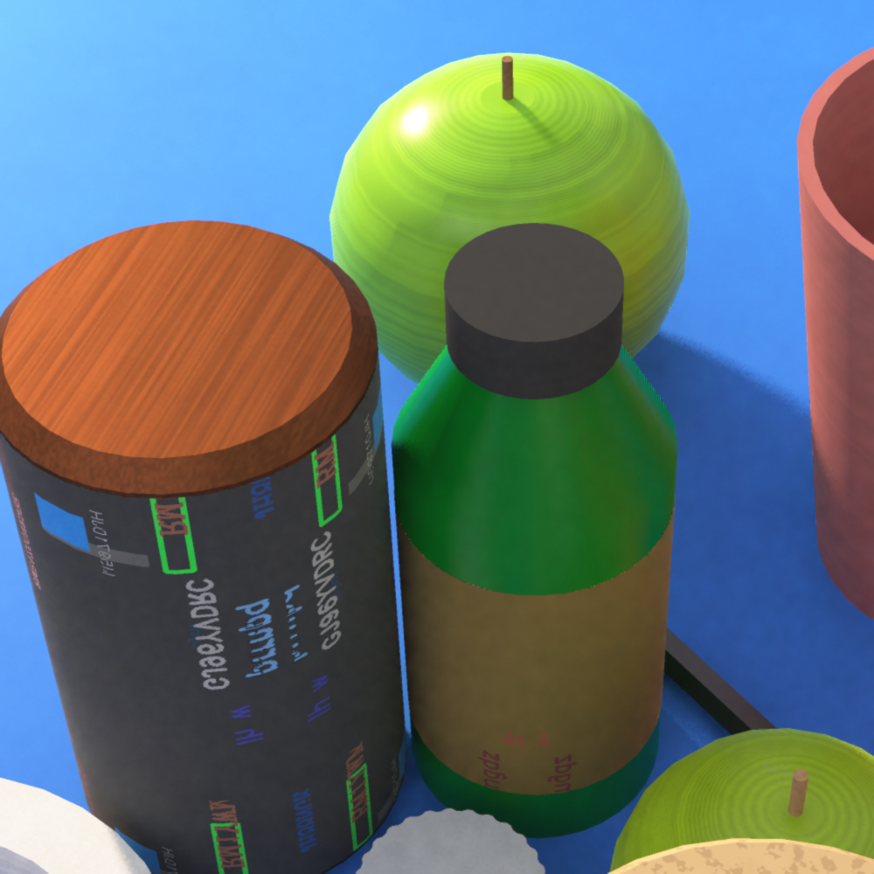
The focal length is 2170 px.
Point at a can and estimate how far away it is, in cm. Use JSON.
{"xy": [211, 542], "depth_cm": 34.9}
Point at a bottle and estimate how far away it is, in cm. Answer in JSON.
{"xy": [535, 539], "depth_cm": 37.1}
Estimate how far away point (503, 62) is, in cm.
47.0
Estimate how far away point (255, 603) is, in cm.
36.2
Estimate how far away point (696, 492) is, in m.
0.497
